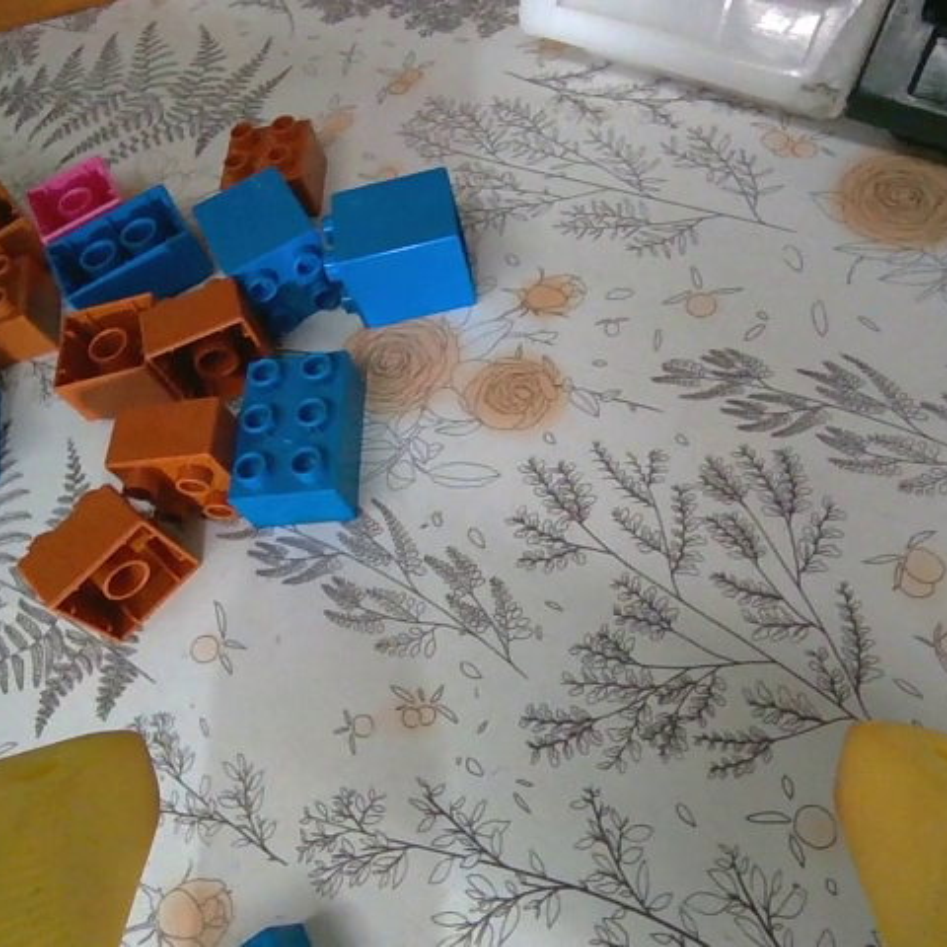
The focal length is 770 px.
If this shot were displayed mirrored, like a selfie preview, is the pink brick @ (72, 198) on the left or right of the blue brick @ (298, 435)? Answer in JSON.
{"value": "right"}

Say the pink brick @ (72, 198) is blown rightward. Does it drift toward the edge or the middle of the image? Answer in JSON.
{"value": "the middle"}

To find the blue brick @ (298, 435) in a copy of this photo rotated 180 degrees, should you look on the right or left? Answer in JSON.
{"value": "right"}

